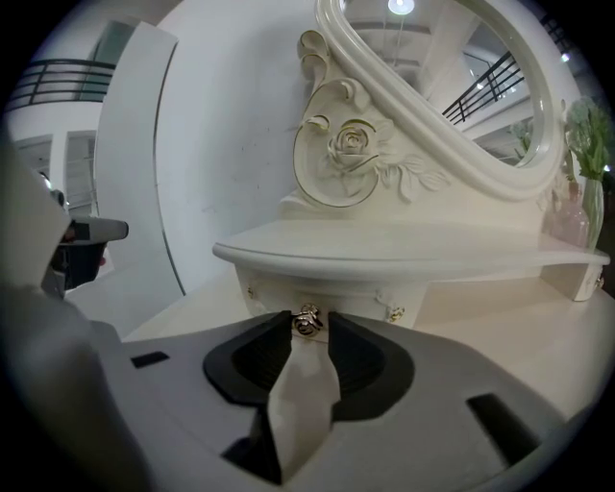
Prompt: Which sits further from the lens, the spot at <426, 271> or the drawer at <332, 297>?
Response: The drawer at <332, 297>

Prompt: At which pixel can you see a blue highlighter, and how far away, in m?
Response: No blue highlighter in view

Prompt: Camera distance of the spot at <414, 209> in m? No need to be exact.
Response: 0.16 m

